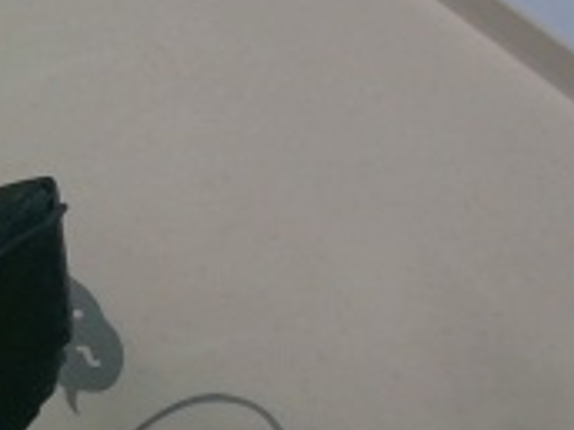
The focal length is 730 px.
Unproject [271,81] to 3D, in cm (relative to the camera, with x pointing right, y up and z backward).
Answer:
(-0.4, 3.8, -20.7)

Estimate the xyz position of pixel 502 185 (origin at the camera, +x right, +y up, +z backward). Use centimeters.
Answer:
(6.0, 0.8, -19.9)

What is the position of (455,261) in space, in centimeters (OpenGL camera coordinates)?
(4.2, -1.1, -17.7)

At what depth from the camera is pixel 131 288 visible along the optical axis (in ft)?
0.50

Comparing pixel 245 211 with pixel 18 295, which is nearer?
pixel 18 295

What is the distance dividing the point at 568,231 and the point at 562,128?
44 millimetres

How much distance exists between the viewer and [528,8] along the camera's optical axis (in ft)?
0.90

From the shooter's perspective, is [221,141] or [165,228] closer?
[165,228]

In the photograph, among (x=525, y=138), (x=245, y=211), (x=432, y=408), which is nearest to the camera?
(x=432, y=408)

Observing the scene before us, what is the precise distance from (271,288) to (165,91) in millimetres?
66

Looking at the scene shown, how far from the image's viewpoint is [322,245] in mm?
171

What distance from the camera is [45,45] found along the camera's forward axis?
196 mm

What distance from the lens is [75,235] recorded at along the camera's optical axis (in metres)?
0.16

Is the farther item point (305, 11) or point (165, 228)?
point (305, 11)

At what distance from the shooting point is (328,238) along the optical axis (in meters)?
0.17

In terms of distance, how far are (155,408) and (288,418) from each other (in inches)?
0.98

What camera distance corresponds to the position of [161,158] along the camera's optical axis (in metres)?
0.18

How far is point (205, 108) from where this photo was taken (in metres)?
0.19

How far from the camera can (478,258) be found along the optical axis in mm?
179

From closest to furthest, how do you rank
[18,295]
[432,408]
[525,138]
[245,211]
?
[18,295] → [432,408] → [245,211] → [525,138]

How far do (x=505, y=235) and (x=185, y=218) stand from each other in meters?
0.08

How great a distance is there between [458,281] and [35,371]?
11.2 centimetres

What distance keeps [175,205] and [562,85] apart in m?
0.14
